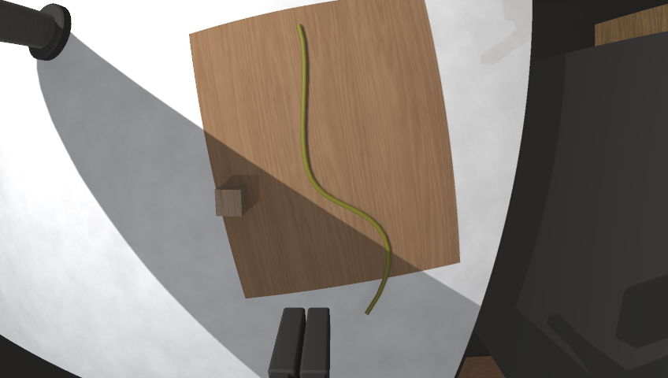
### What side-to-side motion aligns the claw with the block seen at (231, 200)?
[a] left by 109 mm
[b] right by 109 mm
a

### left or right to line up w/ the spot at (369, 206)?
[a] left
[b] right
b

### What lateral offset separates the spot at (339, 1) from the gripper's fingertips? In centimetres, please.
Right by 1.5 cm.

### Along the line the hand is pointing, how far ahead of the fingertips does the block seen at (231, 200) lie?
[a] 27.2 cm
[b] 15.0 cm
a

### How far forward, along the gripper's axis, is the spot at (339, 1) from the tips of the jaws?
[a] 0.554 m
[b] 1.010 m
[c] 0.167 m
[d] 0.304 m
d

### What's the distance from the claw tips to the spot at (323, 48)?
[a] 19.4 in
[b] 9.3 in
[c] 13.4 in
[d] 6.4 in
c

